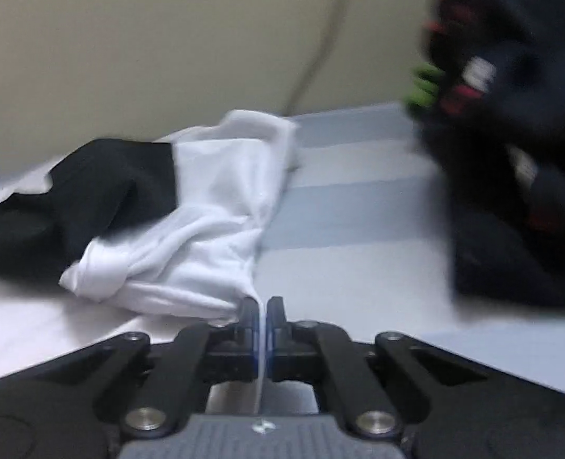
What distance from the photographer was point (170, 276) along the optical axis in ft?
0.515

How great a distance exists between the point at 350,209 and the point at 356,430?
0.155 m

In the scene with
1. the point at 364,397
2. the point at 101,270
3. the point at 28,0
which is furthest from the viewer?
the point at 28,0

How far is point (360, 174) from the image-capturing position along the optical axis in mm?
227

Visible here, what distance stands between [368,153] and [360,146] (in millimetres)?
12

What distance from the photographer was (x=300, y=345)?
95 mm

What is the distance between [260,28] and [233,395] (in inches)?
11.54

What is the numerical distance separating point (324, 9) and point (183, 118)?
0.173 m

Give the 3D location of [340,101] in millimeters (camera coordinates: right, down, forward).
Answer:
(53, -116, 338)

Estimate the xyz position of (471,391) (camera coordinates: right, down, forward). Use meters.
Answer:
(0.035, 0.030, 0.062)

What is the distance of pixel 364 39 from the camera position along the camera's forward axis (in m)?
0.299

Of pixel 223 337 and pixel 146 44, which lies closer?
pixel 223 337

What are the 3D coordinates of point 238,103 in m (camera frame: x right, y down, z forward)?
(-0.042, -0.118, 0.352)

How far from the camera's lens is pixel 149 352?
87mm

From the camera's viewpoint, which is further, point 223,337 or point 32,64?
point 32,64

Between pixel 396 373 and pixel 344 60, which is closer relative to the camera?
pixel 396 373

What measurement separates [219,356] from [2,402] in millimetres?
51

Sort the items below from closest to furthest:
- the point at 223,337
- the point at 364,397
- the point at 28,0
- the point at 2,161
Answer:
the point at 364,397 → the point at 223,337 → the point at 28,0 → the point at 2,161

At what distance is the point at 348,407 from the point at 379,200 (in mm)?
155

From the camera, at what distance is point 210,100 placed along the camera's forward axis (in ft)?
1.158

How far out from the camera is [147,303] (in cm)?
15.4

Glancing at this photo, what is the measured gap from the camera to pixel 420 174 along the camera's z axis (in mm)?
213

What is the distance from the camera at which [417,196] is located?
0.198 metres
